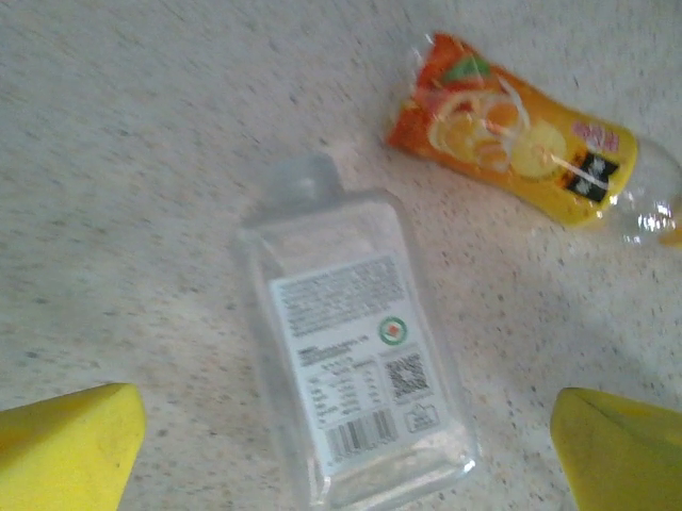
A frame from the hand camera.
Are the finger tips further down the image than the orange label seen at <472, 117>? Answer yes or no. yes
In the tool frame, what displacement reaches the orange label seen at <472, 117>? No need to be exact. 6cm right / 4cm up / 15cm forward
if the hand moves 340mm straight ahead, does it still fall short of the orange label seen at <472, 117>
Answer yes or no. no
